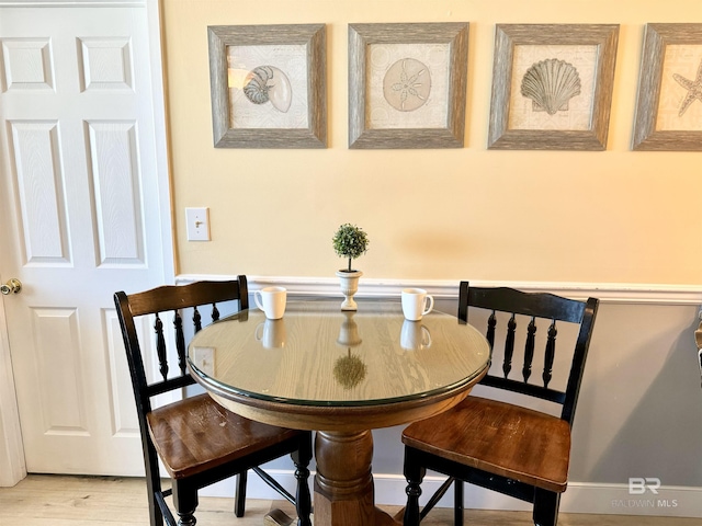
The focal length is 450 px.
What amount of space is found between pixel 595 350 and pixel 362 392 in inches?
46.7

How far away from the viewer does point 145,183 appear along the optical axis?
1787 millimetres

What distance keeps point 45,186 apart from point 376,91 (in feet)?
4.44

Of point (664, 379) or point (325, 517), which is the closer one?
point (325, 517)

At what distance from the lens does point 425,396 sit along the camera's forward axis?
999mm

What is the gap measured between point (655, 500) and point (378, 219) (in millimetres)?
1598

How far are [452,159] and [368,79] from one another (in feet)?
1.37

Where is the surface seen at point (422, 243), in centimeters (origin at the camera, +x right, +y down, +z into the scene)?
(27, -7, 173)

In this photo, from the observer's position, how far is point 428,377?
107cm

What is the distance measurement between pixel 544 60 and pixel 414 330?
1048 mm

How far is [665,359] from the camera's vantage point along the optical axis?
1.75 meters

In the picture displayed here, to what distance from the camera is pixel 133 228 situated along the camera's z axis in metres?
1.82

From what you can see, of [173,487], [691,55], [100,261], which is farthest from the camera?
[100,261]

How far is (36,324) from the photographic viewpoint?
191 cm

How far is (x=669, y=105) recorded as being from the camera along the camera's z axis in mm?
1594

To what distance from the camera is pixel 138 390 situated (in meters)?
1.41

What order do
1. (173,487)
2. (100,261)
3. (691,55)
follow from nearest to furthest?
1. (173,487)
2. (691,55)
3. (100,261)

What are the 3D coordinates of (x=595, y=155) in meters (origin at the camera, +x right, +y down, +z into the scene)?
(0.88, -0.39, 1.64)

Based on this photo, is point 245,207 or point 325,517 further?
point 245,207

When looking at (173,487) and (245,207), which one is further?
(245,207)

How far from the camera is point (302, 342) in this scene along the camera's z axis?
129 centimetres

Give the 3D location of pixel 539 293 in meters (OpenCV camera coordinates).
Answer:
(0.64, 0.10, 1.54)

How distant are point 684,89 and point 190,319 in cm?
200
